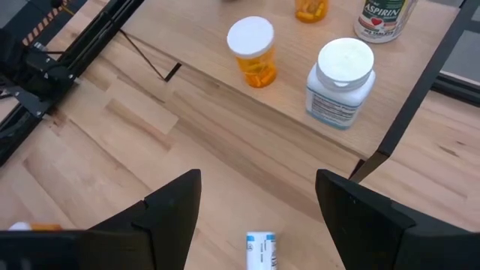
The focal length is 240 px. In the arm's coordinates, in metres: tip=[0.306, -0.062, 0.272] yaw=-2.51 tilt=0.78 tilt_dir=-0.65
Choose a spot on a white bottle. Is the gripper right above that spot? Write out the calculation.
White bottle: at (340, 79)
Where the gripper would land: (297, 217)
Error right in the picture ≈ 0.051 m
Error up in the picture ≈ 0.079 m
Picture right, in the arm's axes = (cos(yaw), sin(yaw)) = (cos(-2.51), sin(-2.51)) = (-0.807, -0.590)
Picture up, in the arm's axes = (-sin(yaw), cos(yaw)) = (0.590, -0.807)
Move = error right · picture right + error up · picture up = 0.051 · (-0.807, -0.590) + 0.079 · (0.590, -0.807) = (0.005, -0.094) m
New position = tip + move = (0.306, -0.062) + (0.005, -0.094) = (0.311, -0.156) m
Distance to move = √(0.005² + (-0.094)²) = 0.094 m
Lined up (within 0.02 m)? 0.094 ≥ 0.02, so no
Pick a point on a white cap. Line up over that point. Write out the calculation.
White cap: at (250, 33)
Where the gripper would land: (297, 217)
Error right in the picture ≈ -0.017 m
Error up in the picture ≈ 0.153 m
Picture right, in the arm's axes = (cos(yaw), sin(yaw)) = (cos(-2.51), sin(-2.51)) = (-0.807, -0.590)
Picture up, in the arm's axes = (-sin(yaw), cos(yaw)) = (0.590, -0.807)
Move = error right · picture right + error up · picture up = -0.017 · (-0.807, -0.590) + 0.153 · (0.590, -0.807) = (0.104, -0.113) m
New position = tip + move = (0.306, -0.062) + (0.104, -0.113) = (0.410, -0.175) m
Distance to move = √(0.104² + (-0.113)²) = 0.154 m
Lined up before moving (within 0.02 m)? 0.154 ≥ 0.02, so no
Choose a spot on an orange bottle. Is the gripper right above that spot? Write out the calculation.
Orange bottle: at (309, 15)
Where the gripper would land: (297, 217)
Error right in the picture ≈ 0.043 m
Error up in the picture ≈ 0.220 m
Picture right, in the arm's axes = (cos(yaw), sin(yaw)) = (cos(-2.51), sin(-2.51)) = (-0.807, -0.590)
Picture up, in the arm's axes = (-sin(yaw), cos(yaw)) = (0.590, -0.807)
Move = error right · picture right + error up · picture up = 0.043 · (-0.807, -0.590) + 0.220 · (0.590, -0.807) = (0.095, -0.203) m
New position = tip + move = (0.306, -0.062) + (0.095, -0.203) = (0.401, -0.265) m
Distance to move = √(0.095² + (-0.203)²) = 0.224 m
Lined up (within 0.02 m)? 0.224 ≥ 0.02, so no
